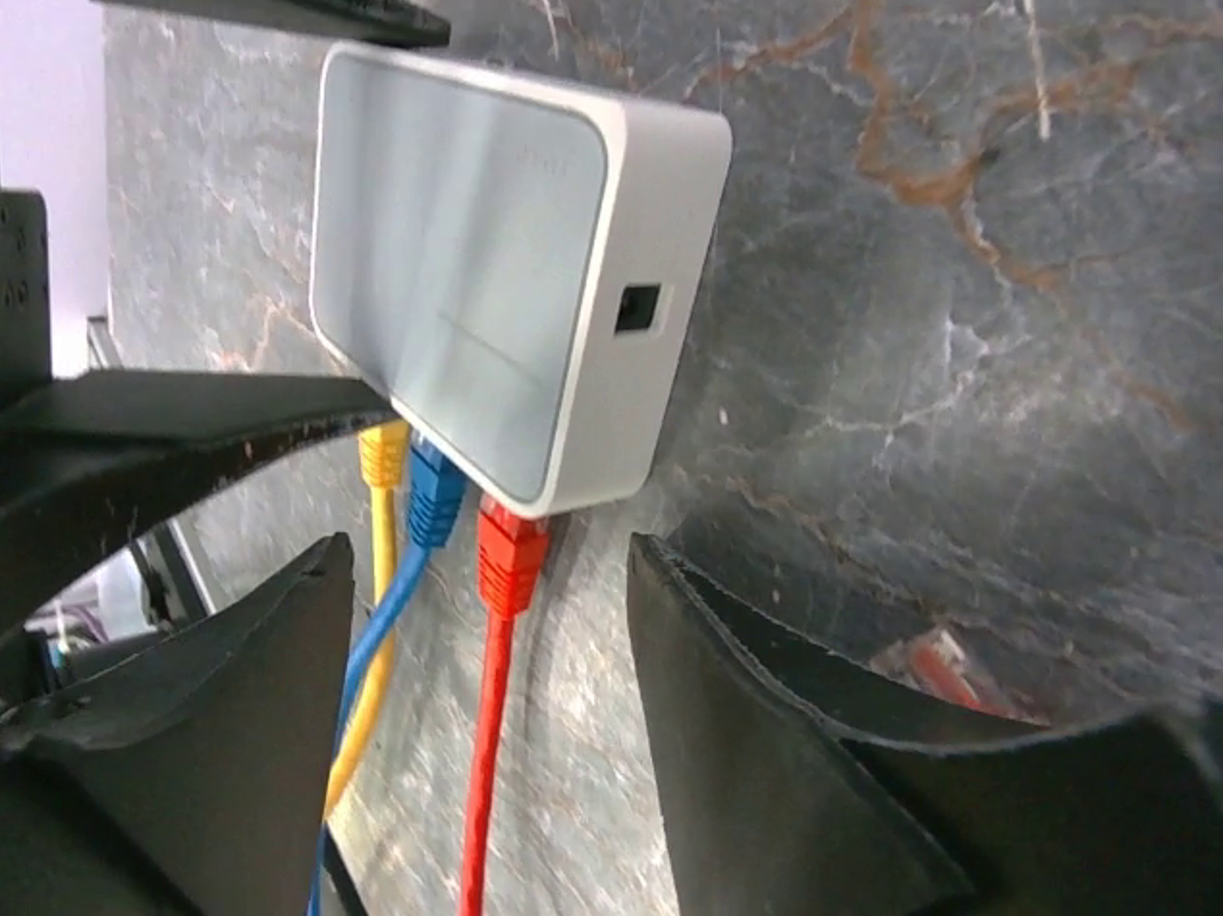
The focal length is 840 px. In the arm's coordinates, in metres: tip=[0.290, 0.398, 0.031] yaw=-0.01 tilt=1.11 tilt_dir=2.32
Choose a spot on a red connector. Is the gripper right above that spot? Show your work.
Red connector: at (498, 564)
Spot straight below the gripper: (491, 551)
Offset right in the image ≈ -0.015 m
Offset up in the image ≈ -0.008 m
Image right, in the arm's axes = (cos(yaw), sin(yaw)) = (cos(-0.01), sin(-0.01)) = (1.000, -0.010)
Image up, in the arm's axes = (-sin(yaw), cos(yaw)) = (0.010, 1.000)
Move = offset right * image right + offset up * image up = -0.015 * (1.000, -0.010) + (-0.008) * (0.010, 1.000) = (-0.015, -0.008) m
Goal = tip + move = (0.290, 0.398) + (-0.015, -0.008) = (0.275, 0.390) m
Length of the move = sqrt((-0.015)^2 + (-0.008)^2) = 0.017 m
Lined up (within 0.02 m)? 0.017 < 0.02, so yes
